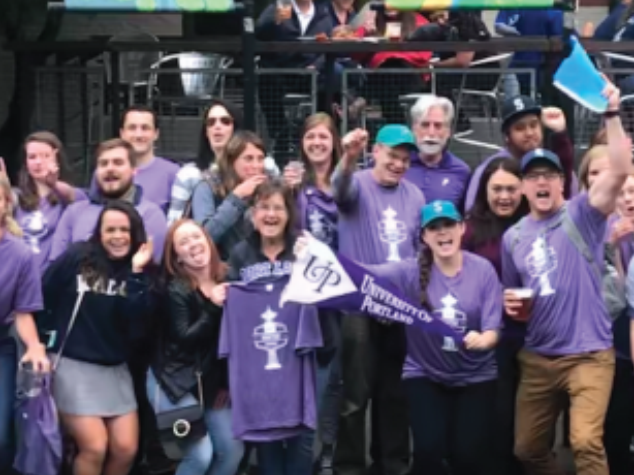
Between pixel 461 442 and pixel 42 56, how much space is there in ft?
19.3

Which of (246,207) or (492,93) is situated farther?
(492,93)

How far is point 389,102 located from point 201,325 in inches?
173

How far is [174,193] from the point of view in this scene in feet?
27.1

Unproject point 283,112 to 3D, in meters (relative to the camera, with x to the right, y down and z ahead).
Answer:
(-0.24, -0.89, 11.36)

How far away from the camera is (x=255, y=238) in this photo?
7.52 metres

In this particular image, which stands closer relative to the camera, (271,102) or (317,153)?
(317,153)

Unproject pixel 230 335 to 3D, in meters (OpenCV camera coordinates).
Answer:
(-0.40, 0.45, 7.36)

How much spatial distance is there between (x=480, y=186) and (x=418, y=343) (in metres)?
1.01

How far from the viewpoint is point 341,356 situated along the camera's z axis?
26.3 feet

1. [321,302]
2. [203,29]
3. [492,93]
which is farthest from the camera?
[203,29]

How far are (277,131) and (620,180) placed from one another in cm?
478

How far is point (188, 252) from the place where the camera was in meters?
7.33

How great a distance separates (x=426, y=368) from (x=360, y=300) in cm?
43

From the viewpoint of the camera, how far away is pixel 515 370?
25.1 ft

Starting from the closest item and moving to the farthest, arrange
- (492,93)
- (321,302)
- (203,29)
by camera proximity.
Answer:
(321,302), (492,93), (203,29)

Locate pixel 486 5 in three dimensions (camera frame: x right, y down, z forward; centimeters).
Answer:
(102, -140, 968)

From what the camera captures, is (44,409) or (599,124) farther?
(599,124)

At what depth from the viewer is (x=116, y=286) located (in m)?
7.24

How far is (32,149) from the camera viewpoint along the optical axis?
312 inches

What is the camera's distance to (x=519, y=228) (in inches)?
286

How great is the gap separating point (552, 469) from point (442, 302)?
980mm

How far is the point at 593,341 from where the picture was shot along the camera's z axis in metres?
7.03
